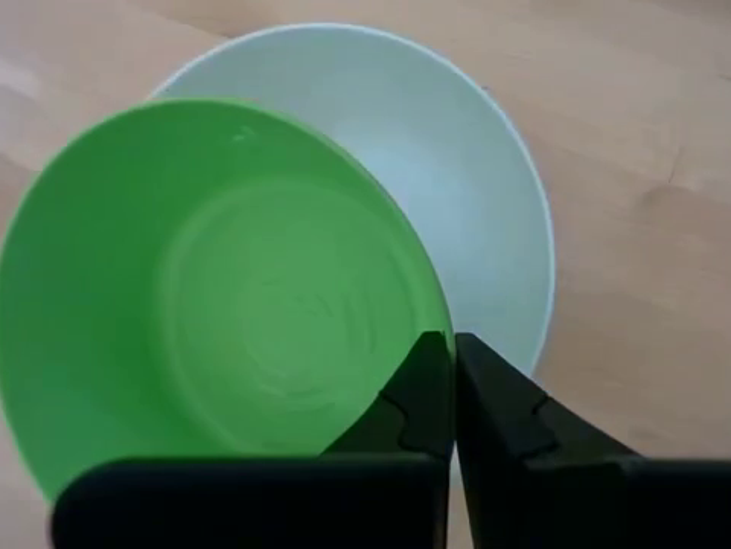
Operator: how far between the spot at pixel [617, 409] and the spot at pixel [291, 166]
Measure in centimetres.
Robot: Best guess: 15.7 cm.
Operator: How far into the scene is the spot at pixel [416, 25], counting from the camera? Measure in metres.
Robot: It's 0.221 m away.
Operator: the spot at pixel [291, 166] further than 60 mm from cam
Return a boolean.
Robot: True
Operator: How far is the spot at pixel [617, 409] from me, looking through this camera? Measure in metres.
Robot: The depth is 0.190 m.
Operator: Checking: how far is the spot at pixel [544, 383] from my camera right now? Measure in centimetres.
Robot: Its depth is about 19.7 cm.
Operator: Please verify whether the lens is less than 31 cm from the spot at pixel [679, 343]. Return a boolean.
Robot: True
